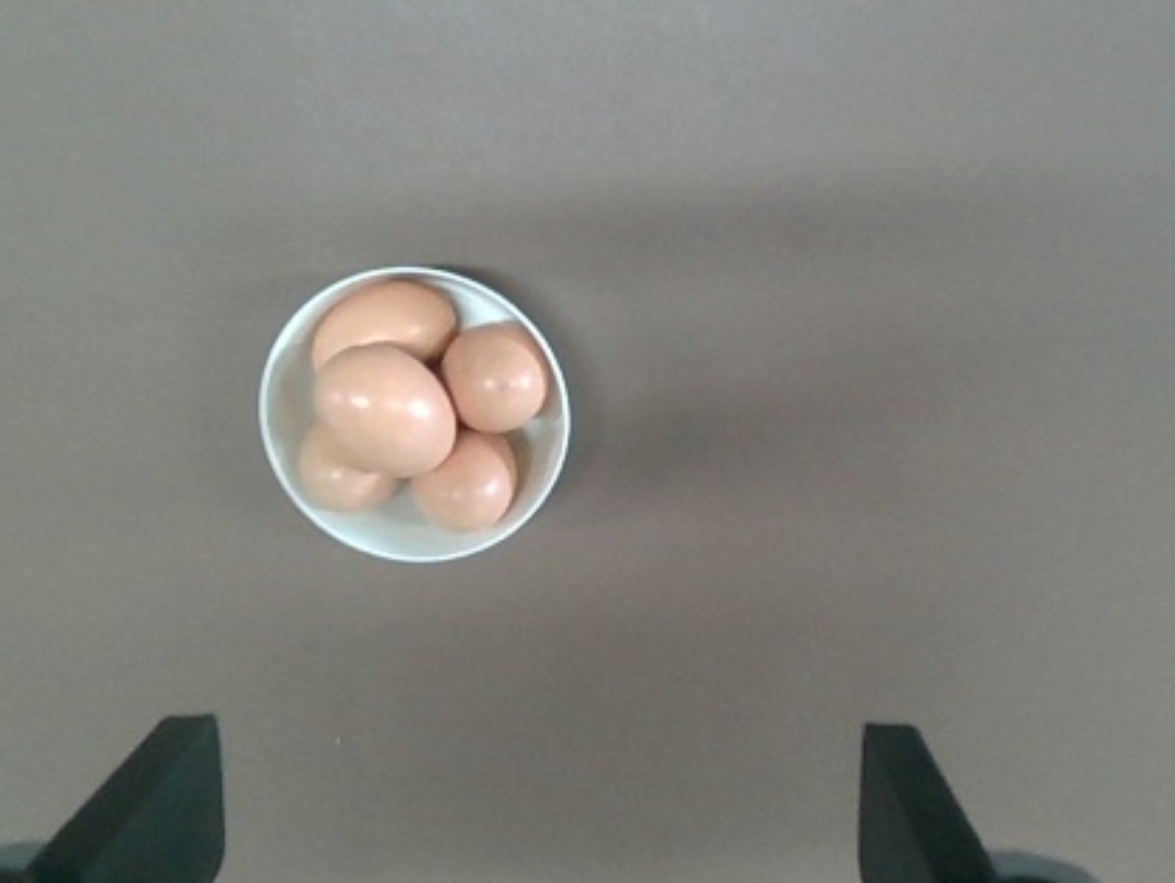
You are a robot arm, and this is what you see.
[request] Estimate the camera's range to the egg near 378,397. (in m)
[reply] roughly 0.395 metres
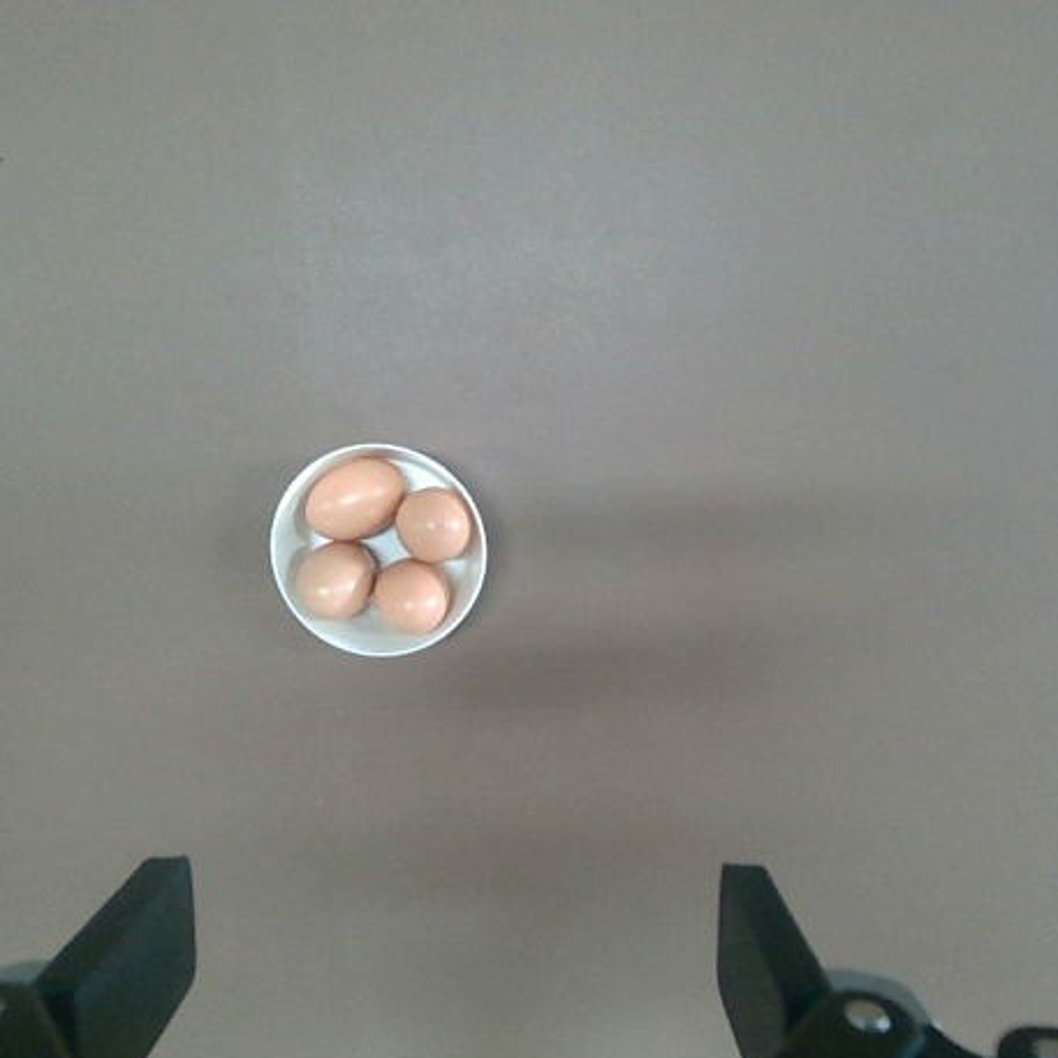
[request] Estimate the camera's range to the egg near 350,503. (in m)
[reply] roughly 0.492 metres
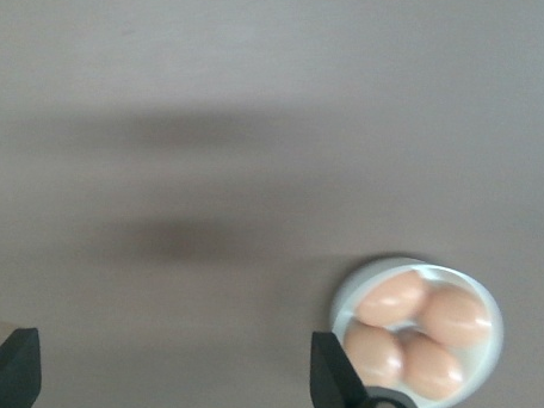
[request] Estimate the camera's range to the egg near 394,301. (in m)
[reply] roughly 0.328 metres
